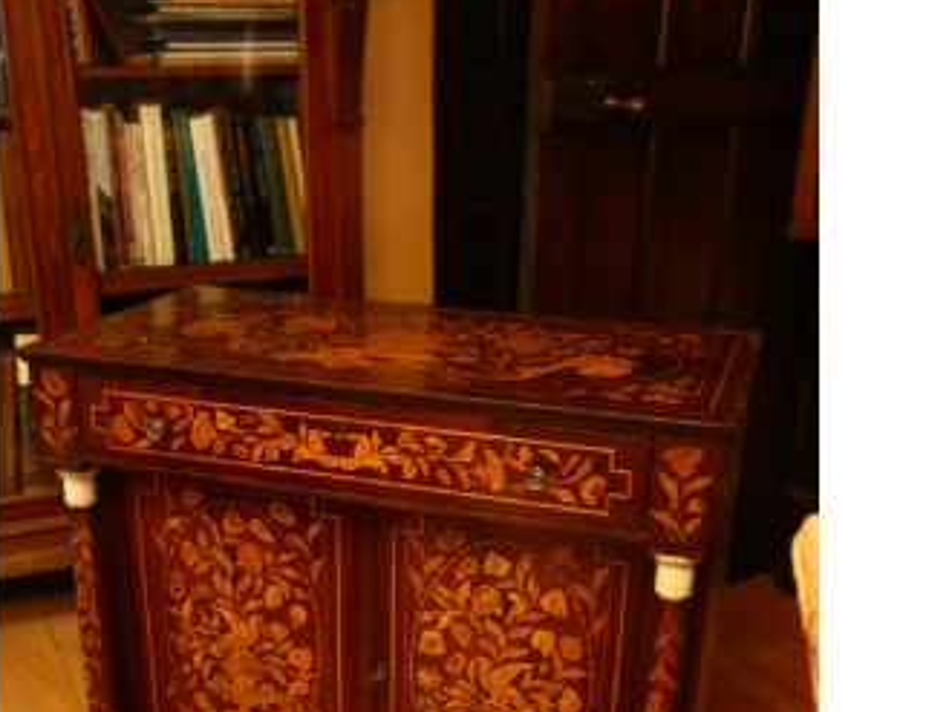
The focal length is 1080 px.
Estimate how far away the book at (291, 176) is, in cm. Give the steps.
Edge pixels: (286, 117), (303, 253)
Real span ≈ 25.5 cm
Span in pixels = √((303 - 286)² + (253 - 117)²) = 137 px
Distance = focal length × real span / span in pixels = 1080 × 25.5 / 137 = 201.0 cm
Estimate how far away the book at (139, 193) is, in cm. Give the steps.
Edge pixels: (133, 122), (150, 265)
Real span ≈ 26.0 cm
Span in pixels = √((150 - 133)² + (265 - 122)²) = 144 px
Distance = focal length × real span / span in pixels = 1080 × 26.0 / 144 = 195.0 cm
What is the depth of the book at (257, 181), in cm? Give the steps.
Edge pixels: (254, 119), (257, 257)
Real span ≈ 25.5 cm
Span in pixels = √((257 - 254)² + (257 - 119)²) = 138 px
Distance = focal length × real span / span in pixels = 1080 × 25.5 / 138 = 199.6 cm
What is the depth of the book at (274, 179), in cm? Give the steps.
Edge pixels: (269, 118), (283, 255)
Real span ≈ 25.6 cm
Span in pixels = √((283 - 269)² + (255 - 118)²) = 138 px
Distance = focal length × real span / span in pixels = 1080 × 25.6 / 138 = 200.3 cm
